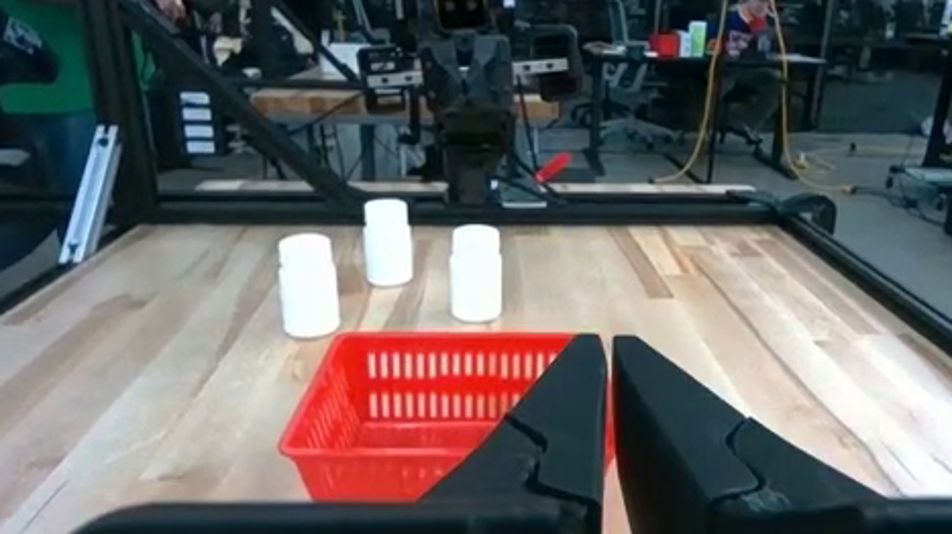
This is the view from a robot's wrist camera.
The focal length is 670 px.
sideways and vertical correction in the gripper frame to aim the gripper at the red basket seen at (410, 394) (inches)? left 3.8 in; down 6.0 in
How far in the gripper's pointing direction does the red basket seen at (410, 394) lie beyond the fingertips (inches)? about 9.4 in
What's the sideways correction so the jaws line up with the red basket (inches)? left 3.8 in
